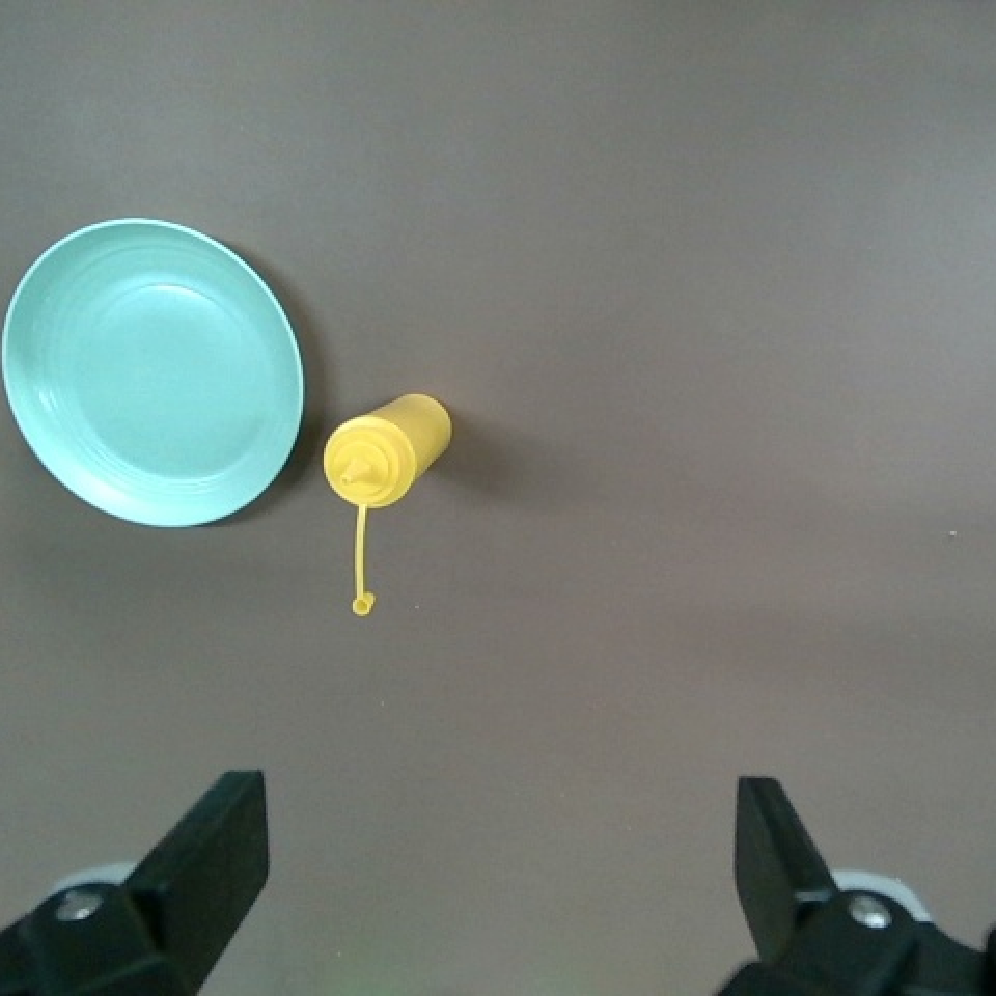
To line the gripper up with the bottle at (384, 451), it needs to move 7.4 centimetres left.
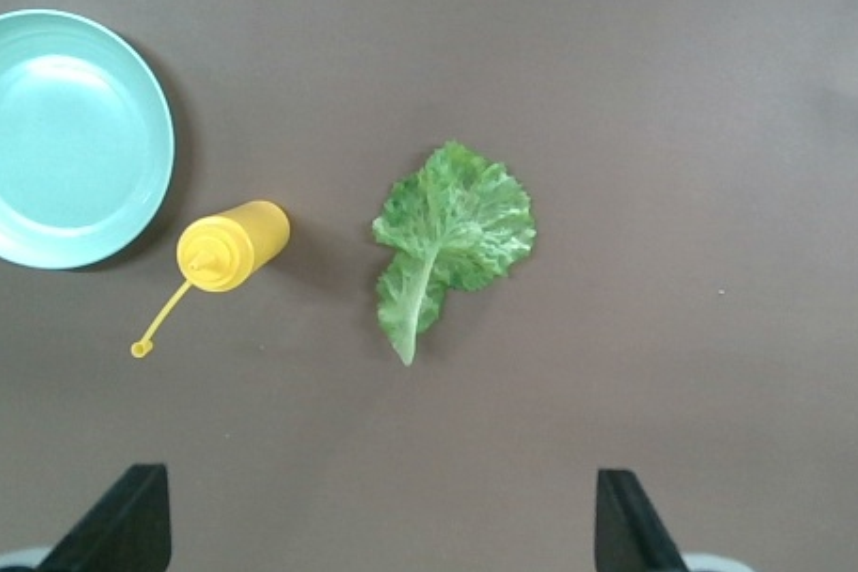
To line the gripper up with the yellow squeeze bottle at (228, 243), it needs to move 11.4 centimetres left.
